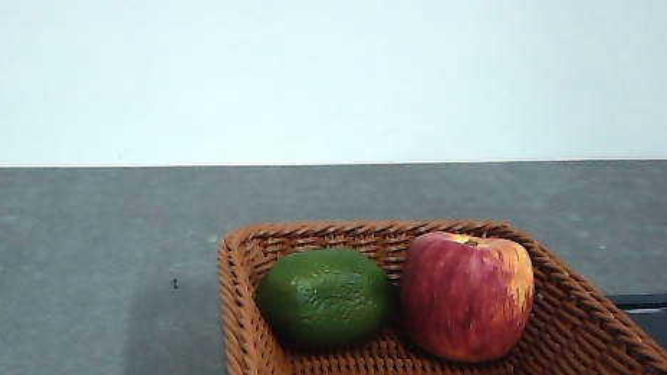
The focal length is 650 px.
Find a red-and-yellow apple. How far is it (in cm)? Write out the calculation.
Position in the image: (466, 285)
Edges: (401, 290), (531, 305)
Size in the image = sqrt((531 - 401)**2 + (305 - 290)**2) = 131 px
True size ~ 6.8 cm
Distance from the camera = focal length * true size / size in the image = 650 * 6.8 / 131 = 33.7 cm
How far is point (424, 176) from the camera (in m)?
0.725
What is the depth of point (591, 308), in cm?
33.4
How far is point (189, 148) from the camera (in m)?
0.740
